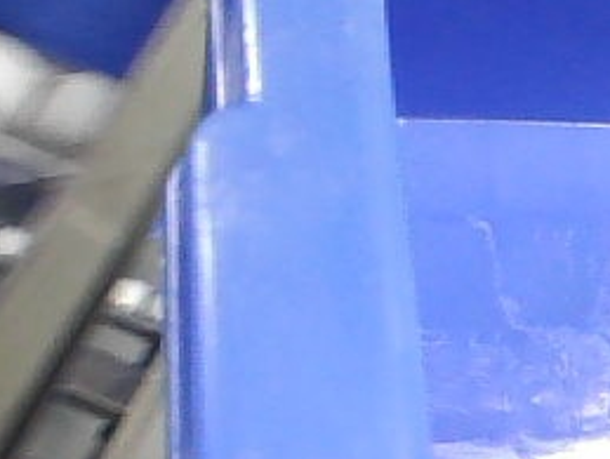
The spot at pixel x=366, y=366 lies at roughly 9.6 centimeters from the camera.
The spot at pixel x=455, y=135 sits 32.2 centimeters from the camera.
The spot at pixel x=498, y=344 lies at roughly 29.7 centimeters from the camera.
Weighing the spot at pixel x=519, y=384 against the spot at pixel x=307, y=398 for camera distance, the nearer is the spot at pixel x=307, y=398.
